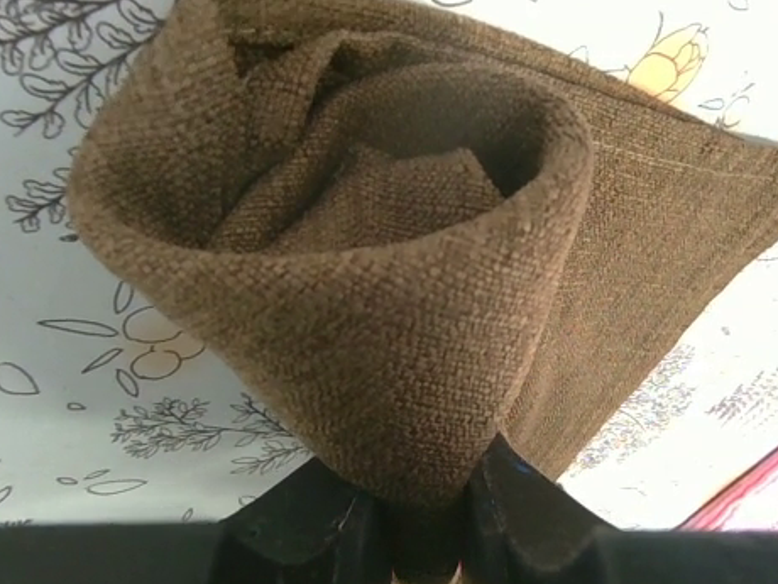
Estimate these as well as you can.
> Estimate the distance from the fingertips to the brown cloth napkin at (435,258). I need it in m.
0.073
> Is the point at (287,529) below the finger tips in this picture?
yes
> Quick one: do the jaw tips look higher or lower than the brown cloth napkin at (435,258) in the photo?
lower
